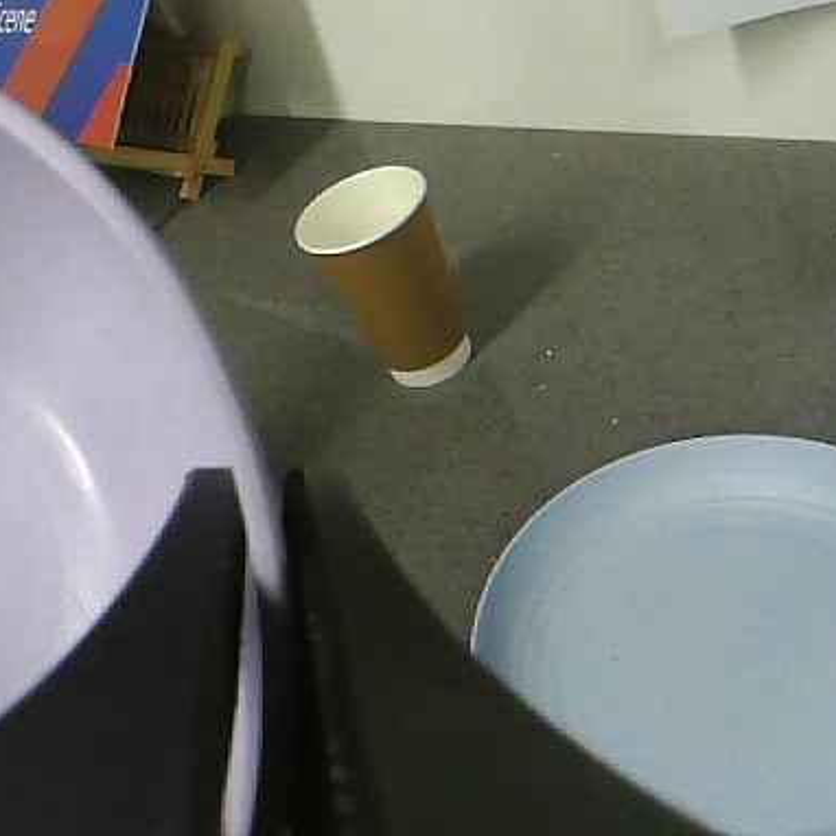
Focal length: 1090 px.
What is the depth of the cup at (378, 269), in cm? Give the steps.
True size ~ 14.6 cm
Endpoints: (350, 177), (414, 386)
Size in pixels = sqrt((414 - 350)**2 + (386 - 177)**2) = 219 px
Distance = focal length * true size / size in pixels = 1090 * 14.6 / 219 = 72.7 cm
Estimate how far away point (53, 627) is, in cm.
15.6
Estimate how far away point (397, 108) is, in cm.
104.5
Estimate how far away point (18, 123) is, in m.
0.12
